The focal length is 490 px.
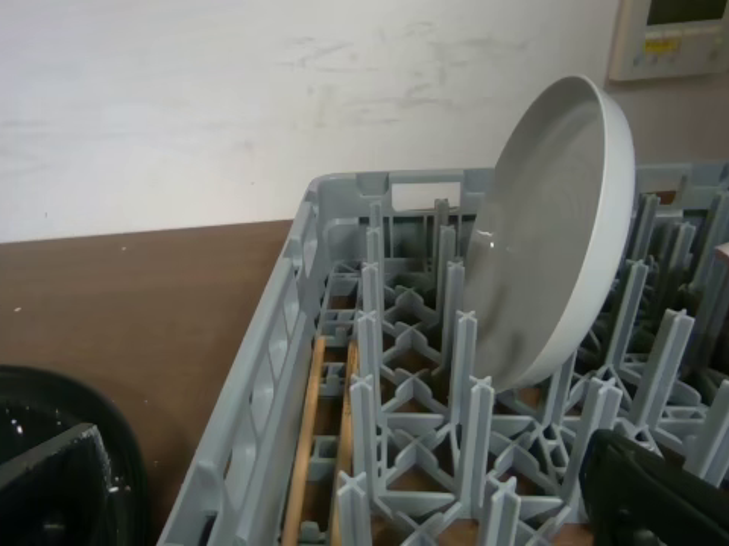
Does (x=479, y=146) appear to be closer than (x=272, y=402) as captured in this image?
No

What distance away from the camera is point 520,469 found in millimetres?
278

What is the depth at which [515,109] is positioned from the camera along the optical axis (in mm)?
585

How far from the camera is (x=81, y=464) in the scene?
0.274 feet

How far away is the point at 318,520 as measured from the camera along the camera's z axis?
26.0cm

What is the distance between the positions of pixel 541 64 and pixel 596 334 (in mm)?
338

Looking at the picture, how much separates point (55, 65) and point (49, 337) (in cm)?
30.4

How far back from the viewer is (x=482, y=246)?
1.277 ft

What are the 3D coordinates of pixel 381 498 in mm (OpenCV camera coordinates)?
(9, 119, 261)

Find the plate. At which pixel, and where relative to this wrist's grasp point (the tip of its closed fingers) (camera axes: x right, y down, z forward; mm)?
[547,241], offset (121, -54, 224)

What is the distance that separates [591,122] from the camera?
27.4 centimetres

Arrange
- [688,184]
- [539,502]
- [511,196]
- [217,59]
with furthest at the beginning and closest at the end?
[217,59] → [688,184] → [511,196] → [539,502]

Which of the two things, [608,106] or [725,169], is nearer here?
[608,106]

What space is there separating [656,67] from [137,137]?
0.60m

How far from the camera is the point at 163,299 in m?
0.48

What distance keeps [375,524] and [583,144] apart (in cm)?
23.9

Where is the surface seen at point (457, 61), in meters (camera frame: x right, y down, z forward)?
(0.103, -0.237, 0.554)

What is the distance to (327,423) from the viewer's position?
321mm
